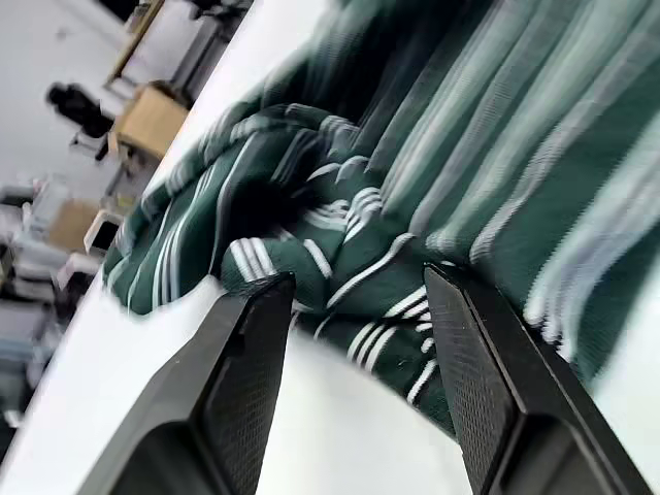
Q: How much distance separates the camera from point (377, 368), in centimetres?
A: 10.8 cm.
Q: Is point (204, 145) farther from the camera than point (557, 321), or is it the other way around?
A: Point (204, 145).
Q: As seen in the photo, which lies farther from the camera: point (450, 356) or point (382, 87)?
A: Point (382, 87).
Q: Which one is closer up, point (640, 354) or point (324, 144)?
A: Point (640, 354).
